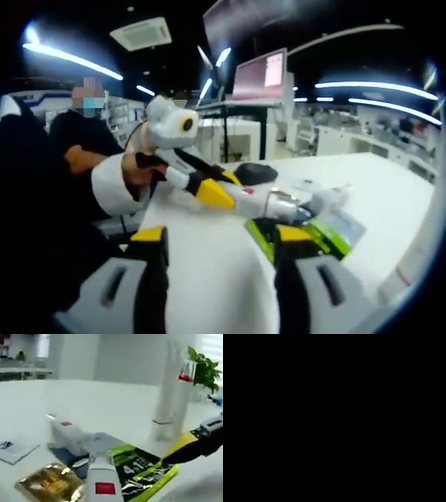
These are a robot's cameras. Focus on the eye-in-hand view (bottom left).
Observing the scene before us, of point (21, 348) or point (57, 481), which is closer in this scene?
point (57, 481)

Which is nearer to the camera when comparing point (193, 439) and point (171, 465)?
point (193, 439)

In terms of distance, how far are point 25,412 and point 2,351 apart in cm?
546.5

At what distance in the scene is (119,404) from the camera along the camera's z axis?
562mm

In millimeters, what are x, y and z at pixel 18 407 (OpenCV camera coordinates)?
(-240, -30, 402)

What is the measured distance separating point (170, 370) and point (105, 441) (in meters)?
0.166

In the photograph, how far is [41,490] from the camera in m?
0.147

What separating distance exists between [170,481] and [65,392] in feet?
1.835

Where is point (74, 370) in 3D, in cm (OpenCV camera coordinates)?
(-62.2, -79.9, 278.2)

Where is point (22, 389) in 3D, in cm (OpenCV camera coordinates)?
(-37.3, -12.5, 65.5)

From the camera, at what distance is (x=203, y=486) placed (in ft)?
0.613

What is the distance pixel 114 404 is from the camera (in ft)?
1.810

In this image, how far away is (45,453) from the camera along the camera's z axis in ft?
0.707

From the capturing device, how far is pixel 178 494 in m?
0.169

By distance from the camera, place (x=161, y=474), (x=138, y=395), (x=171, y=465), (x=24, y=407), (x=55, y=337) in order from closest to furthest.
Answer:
1. (x=161, y=474)
2. (x=171, y=465)
3. (x=24, y=407)
4. (x=138, y=395)
5. (x=55, y=337)

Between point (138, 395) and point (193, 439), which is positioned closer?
point (193, 439)

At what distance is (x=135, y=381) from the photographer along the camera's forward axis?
10.594ft

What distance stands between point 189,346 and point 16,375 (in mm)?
2616

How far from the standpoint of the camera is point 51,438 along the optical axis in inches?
10.31

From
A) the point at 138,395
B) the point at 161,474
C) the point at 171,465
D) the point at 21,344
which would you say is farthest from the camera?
the point at 21,344

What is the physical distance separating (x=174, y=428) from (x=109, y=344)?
3.641 meters

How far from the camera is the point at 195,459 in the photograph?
0.257m

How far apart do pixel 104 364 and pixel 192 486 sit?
3.836m
